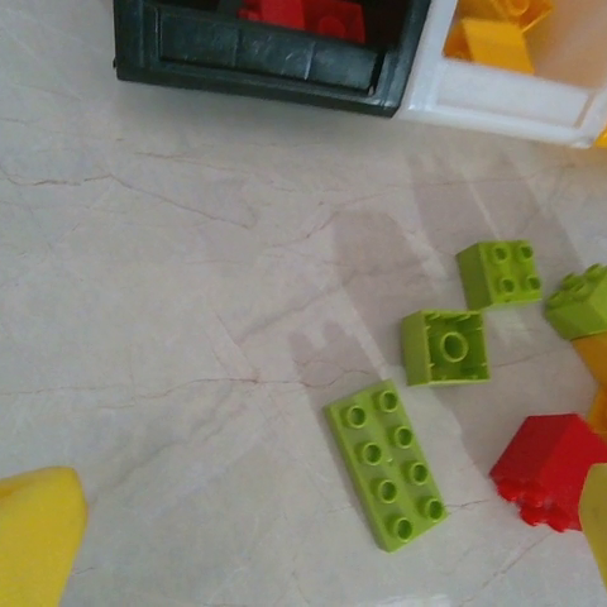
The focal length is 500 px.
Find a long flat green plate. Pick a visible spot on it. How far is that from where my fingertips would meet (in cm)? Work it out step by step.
Where the fingertips would meet: pixel (332, 493), depth ≈ 9.3 cm
Long flat green plate: pixel (386, 462), depth ≈ 20.4 cm
Ahead = object depth - fingertip depth = 20.4 - 9.3 = 11.1 cm
Right of the fingertips ≈ 2.3 cm
Down from the fingertips ≈ 2.9 cm
Total distance = √(ahead² + right² + down²) = √(11.1² + 2.3² + 2.9²) = 11.7 cm
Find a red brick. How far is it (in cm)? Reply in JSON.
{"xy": [550, 469], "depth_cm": 20.7}
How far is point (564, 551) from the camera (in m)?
0.23
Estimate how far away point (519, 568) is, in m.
0.23
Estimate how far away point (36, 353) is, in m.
0.18
